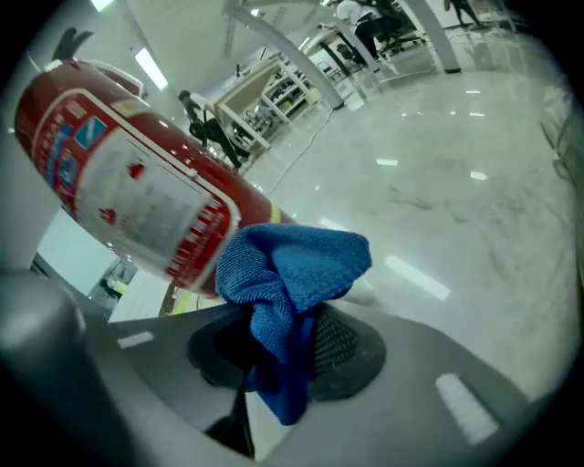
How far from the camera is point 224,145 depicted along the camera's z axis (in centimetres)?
145.5

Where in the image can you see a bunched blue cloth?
[293,270]

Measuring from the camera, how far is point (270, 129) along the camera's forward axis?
124.11 inches
